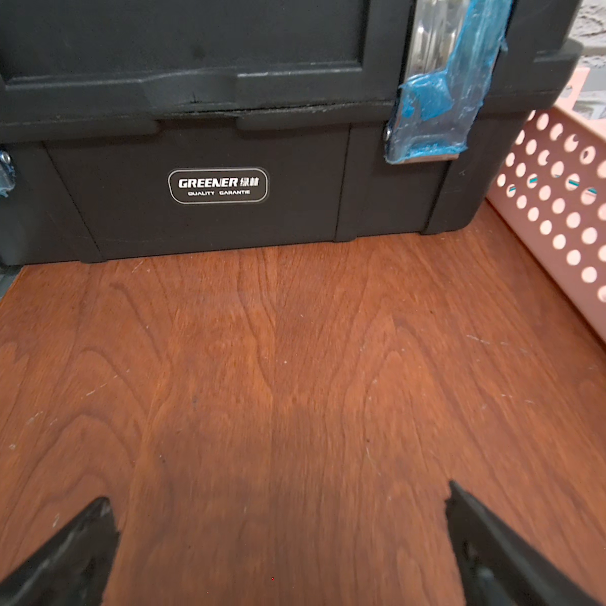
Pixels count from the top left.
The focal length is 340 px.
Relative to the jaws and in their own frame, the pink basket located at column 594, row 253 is 7.0 in right, 1.1 in up and 5.0 in forward.
